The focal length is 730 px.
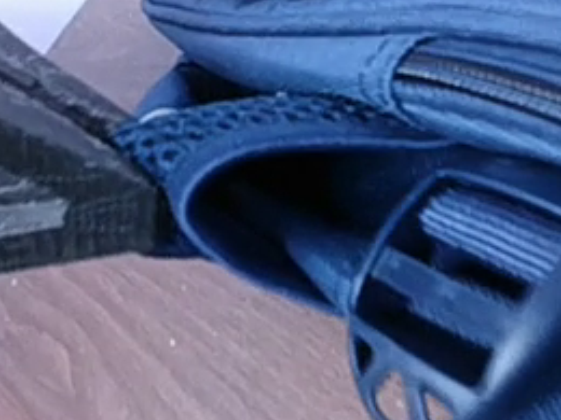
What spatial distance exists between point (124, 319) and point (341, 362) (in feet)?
0.422

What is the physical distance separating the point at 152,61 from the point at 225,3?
290 millimetres

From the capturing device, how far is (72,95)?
113mm

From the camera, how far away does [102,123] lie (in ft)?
0.371

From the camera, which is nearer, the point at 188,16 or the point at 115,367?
the point at 188,16

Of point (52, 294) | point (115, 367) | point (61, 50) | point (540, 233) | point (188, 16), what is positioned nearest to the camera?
point (540, 233)

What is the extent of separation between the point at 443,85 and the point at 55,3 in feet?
2.021

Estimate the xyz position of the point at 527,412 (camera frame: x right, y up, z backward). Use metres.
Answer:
(0.027, -0.023, -0.077)

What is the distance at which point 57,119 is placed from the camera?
108mm

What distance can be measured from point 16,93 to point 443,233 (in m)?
0.068

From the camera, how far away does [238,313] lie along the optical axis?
28.3cm

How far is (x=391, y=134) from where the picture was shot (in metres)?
0.104

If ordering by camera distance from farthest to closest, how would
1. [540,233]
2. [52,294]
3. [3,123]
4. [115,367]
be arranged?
[52,294], [115,367], [3,123], [540,233]

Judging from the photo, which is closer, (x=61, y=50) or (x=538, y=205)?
(x=538, y=205)

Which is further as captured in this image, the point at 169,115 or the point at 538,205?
the point at 169,115

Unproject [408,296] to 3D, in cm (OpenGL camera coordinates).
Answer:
(1.6, -1.1, -8.9)

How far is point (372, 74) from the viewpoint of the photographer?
0.341 feet

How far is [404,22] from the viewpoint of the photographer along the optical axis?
108 mm

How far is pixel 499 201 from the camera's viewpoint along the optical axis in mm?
87

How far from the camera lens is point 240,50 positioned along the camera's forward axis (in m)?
0.151

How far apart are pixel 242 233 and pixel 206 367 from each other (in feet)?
0.575

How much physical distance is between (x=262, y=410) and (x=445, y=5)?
0.180 meters

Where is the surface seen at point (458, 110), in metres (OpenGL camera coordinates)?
(0.023, 0.013, -0.093)
